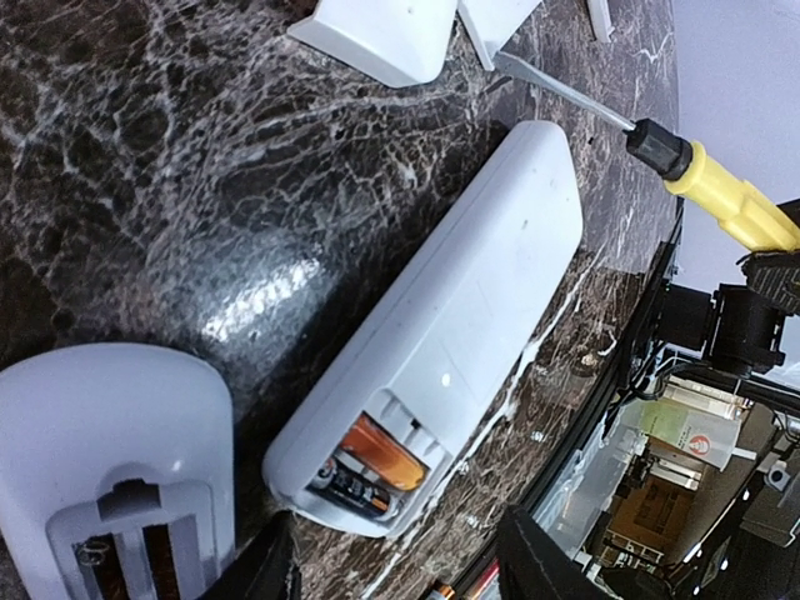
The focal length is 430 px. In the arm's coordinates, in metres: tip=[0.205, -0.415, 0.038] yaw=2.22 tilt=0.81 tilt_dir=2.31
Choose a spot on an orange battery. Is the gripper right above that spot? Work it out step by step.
Orange battery: pixel (368, 443)
Going straight down, the gripper lands at: (369, 507)
Error right in the picture ≈ 0.001 m
Error up in the picture ≈ 0.021 m
Picture right, in the arm's axes = (cos(yaw), sin(yaw)) = (cos(2.22), sin(2.22)) = (-0.605, 0.797)
Picture up, in the arm's axes = (-sin(yaw), cos(yaw)) = (-0.797, -0.605)
Move = error right × picture right + error up × picture up = 0.001 × (-0.605, 0.797) + 0.021 × (-0.797, -0.605) = (-0.017, -0.012) m
Goal = tip + move = (0.205, -0.415) + (-0.017, -0.012) = (0.188, -0.427) m
Distance to move = √((-0.017)² + (-0.012)²) = 0.021 m
Lined up (within 0.02 m)? 0.021 ≥ 0.02, so no
